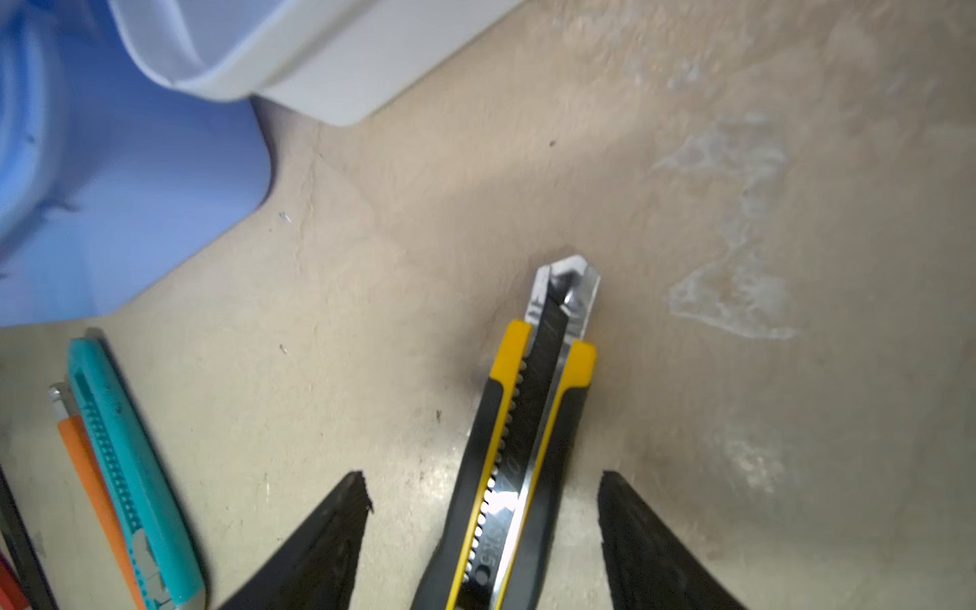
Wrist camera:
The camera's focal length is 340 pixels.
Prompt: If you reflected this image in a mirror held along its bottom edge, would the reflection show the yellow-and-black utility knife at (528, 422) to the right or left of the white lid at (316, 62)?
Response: Right

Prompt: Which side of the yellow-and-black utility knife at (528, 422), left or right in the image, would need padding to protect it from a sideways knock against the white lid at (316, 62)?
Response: Left

